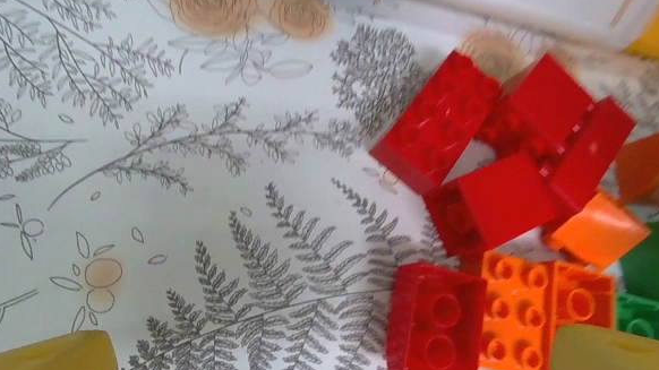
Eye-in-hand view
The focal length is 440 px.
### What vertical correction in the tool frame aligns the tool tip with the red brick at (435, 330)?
5.4 cm down

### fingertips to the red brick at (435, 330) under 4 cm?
Nope

